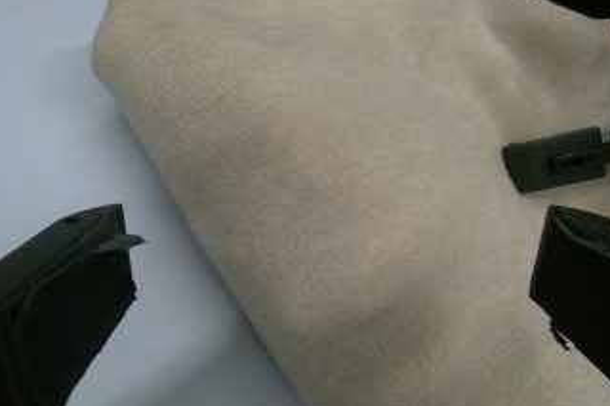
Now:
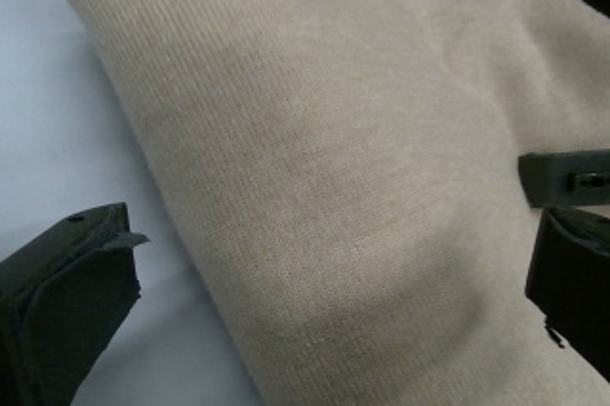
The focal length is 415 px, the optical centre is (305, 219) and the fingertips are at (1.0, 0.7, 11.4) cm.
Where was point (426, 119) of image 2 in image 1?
[392, 125]
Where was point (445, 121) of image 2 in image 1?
[412, 124]
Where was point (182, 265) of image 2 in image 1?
[212, 277]
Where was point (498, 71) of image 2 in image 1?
[470, 72]
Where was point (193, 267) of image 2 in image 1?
[219, 274]
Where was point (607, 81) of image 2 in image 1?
[572, 66]
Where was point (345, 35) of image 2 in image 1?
[316, 68]
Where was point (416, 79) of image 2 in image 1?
[384, 93]
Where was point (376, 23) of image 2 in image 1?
[347, 52]
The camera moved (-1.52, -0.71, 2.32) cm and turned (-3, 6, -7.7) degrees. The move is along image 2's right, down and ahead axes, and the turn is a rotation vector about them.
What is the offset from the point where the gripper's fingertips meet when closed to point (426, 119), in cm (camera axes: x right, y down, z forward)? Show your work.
In image 1: (392, 125)
Lens distortion: small
With the camera's turn undone = (392, 125) rotated by (3, -6, 7.7) degrees = (361, 113)
Parallax in x = 361 - 426 = -65 px
Pixels from centre = 361 - 305 = 56 px
Depth = (focal length * move right - pixels from centre * move ahead) / parallax = (415 * (-1.52) - 56 * 2.32) / (-65) = (-630.8 - 129.92) / (-65) = -760.72 / (-65) = 11.7 cm
Right of the camera = (x - centre x) * depth / focal length = (426 - 305) * 11.7 / 415 = 3.4 cm
Down from the camera = (y - centre y) * depth / focal length = (119 - 219) * 11.7 / 415 = -2.8 cm
From the fingertips = (right, down, depth) - fingertips = (3.4, -2.8, 11.7) - (1.0, 0.7, 11.4) = (2.4, -3.5, 0.3) cm
Would the fingertips close on that exact spot? no
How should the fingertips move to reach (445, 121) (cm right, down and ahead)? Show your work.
In image 1: (412, 124)
Lens distortion: small
With the camera's turn undone = (412, 124) rotated by (3, -6, 7.7) degrees = (381, 116)
Parallax in x = 381 - 445 = -64 px
Pixels from centre = 381 - 305 = 76 px
Depth = (focal length * move right - pixels from centre * move ahead) / parallax = (415 * (-1.52) - 76 * 2.32) / (-64) = (-630.8 - 176.32) / (-64) = -807.12 / (-64) = 12.6 cm
Right of the camera = (x - centre x) * depth / focal length = (445 - 305) * 12.6 / 415 = 4.3 cm
Down from the camera = (y - centre y) * depth / focal length = (121 - 219) * 12.6 / 415 = -3.0 cm
From the fingertips = (right, down, depth) - fingertips = (4.3, -3.0, 12.6) - (1.0, 0.7, 11.4) = (3.3, -3.7, 1.2) cm
Would the fingertips close on that exact spot? no
